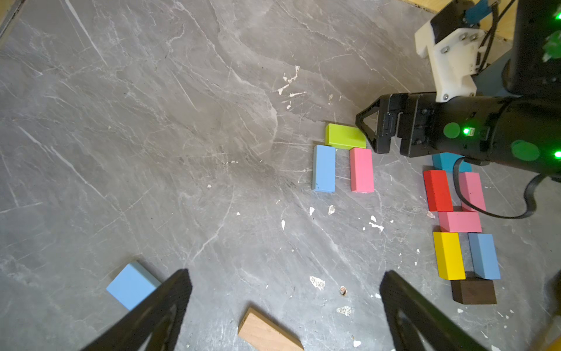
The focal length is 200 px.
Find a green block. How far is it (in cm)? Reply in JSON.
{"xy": [343, 137], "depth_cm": 29.0}
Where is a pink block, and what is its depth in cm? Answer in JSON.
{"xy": [361, 155], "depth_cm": 28.9}
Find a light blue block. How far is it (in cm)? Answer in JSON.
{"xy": [324, 152], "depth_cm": 27.8}
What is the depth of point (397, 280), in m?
0.079
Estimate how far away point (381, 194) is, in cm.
30.0
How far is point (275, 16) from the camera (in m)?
0.334
